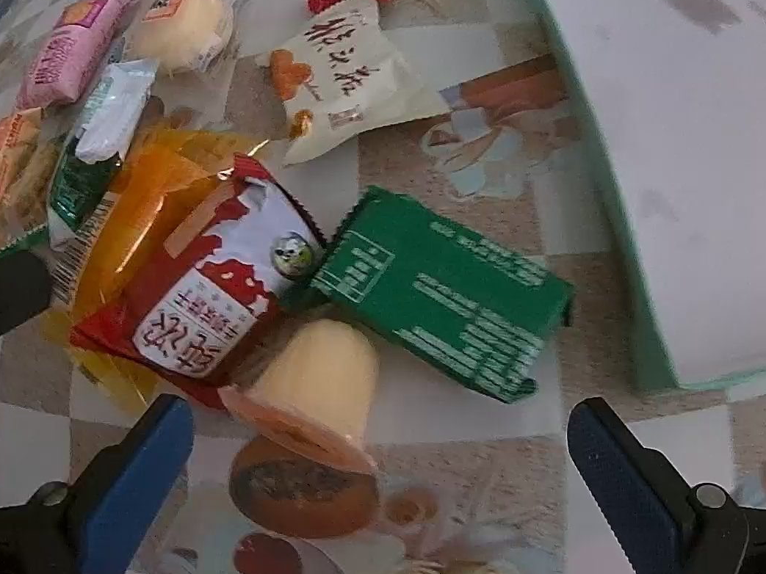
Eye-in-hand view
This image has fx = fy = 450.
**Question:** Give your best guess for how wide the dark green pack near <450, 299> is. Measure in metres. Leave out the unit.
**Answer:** 0.040

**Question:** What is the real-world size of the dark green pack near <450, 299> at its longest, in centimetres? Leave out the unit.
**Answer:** 7.2

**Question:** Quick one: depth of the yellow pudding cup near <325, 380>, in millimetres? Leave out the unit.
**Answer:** 120

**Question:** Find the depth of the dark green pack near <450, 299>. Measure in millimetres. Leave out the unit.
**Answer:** 127

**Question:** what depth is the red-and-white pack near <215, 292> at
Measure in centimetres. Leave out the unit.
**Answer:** 13.0

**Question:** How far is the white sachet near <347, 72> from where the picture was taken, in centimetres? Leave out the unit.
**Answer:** 17.0

